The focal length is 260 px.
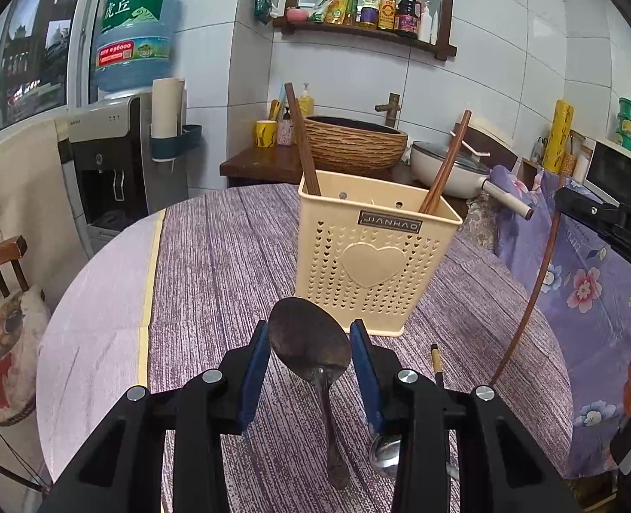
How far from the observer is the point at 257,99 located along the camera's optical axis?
0.914m

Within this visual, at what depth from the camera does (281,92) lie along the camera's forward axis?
99.4cm

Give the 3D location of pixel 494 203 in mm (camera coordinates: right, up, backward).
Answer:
(569, 171, -688)

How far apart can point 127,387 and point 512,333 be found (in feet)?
1.597

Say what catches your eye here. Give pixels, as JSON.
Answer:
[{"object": "spoon", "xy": [307, 341]}]

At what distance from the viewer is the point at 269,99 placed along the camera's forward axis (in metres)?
1.015

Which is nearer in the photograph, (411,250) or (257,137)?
(411,250)

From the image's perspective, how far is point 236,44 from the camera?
0.607 m

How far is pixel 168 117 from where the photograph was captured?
535 mm

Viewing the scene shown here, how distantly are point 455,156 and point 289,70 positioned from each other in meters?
1.024

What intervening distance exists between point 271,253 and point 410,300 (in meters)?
0.213

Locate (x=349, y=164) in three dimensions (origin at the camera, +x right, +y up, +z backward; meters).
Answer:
(0.104, 0.277, -0.754)

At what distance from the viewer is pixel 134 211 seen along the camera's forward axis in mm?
637

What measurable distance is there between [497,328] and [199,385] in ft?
1.278

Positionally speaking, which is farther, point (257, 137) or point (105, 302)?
point (257, 137)

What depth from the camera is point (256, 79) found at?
2.763ft

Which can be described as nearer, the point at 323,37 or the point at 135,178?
the point at 135,178

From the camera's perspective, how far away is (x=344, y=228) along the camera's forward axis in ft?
0.686
